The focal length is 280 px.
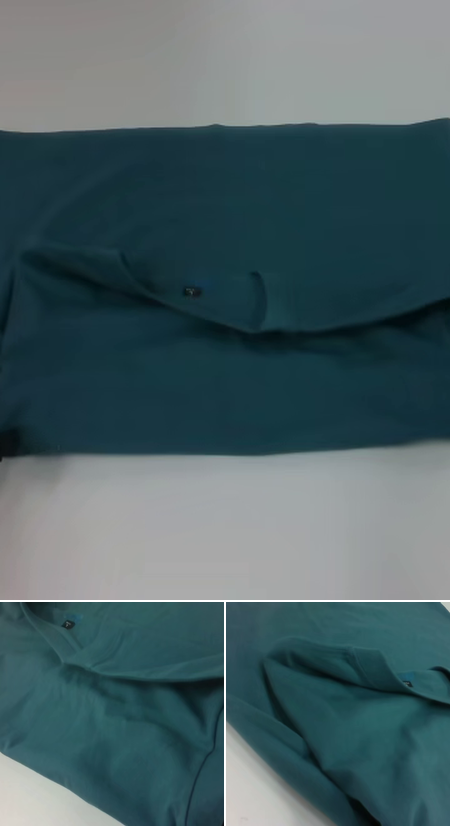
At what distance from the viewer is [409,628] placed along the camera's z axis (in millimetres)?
485

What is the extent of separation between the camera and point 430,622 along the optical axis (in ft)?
1.744

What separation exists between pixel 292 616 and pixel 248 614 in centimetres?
6.2

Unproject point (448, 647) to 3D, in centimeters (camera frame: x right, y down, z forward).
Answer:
(18.5, -11.2, 48.3)

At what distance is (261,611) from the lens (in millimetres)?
363

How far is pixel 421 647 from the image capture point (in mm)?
454

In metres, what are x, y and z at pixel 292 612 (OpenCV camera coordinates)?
(-0.062, -0.140, 0.394)

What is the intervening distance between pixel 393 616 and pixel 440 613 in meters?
0.142

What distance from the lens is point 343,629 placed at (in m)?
0.410

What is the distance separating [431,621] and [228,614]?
366mm

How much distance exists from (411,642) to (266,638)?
23.6cm

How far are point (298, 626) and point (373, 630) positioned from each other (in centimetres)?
12.3

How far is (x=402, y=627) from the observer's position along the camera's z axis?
48.0 centimetres

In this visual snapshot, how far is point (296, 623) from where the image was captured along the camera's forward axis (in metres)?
0.379

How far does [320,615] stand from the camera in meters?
0.415

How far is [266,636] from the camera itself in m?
0.331

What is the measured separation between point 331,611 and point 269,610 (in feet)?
0.335

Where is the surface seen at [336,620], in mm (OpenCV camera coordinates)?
(-2, -139, 422)
